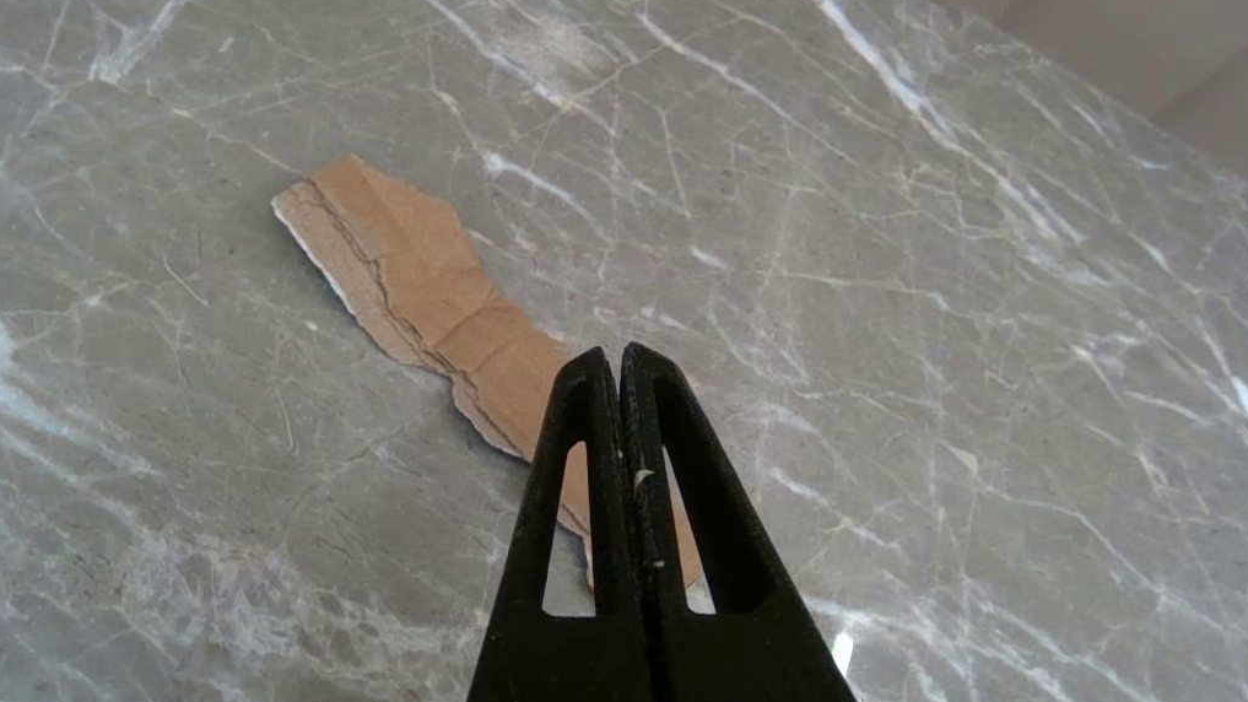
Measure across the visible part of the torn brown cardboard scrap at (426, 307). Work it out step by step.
Real size ≈ 3.1 cm
Edges: (380, 345), (481, 264)
Size in pixels = √((481 - 380)² + (345 - 264)²) = 129 px
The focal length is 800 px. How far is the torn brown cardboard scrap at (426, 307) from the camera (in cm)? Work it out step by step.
Depth = focal length × real size / size in pixels = 800 × 3.1 / 129 = 19.2 cm
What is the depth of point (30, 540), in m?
0.142
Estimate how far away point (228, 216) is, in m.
0.178
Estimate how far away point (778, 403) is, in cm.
20.3
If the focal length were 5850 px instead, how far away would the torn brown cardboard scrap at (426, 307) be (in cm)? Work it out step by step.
Depth = focal length × real size / size in pixels = 5850 × 3.1 / 129 = 140.6 cm
